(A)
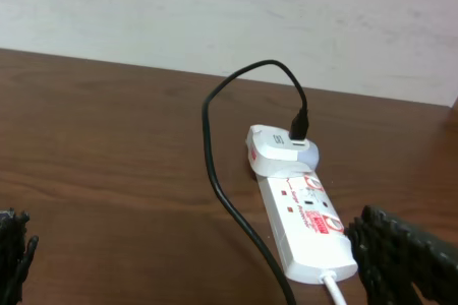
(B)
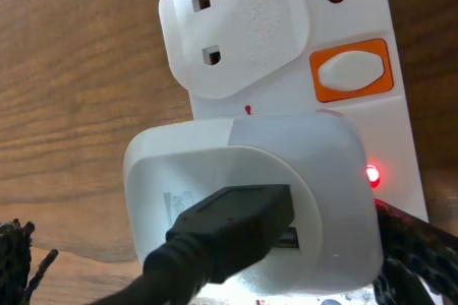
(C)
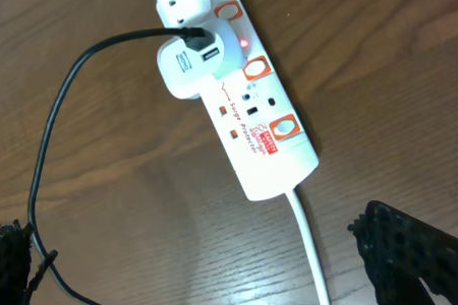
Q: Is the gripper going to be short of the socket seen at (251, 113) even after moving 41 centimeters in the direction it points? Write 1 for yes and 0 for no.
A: 0
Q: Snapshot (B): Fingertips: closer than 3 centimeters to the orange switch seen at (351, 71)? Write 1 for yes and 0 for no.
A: 0
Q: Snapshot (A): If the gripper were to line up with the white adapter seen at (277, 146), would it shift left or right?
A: right
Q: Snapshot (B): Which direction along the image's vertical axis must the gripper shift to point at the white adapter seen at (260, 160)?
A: up
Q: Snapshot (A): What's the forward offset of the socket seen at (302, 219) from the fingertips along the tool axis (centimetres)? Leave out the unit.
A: 16.2
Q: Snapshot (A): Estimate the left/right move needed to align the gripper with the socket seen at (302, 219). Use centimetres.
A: 10.8 right
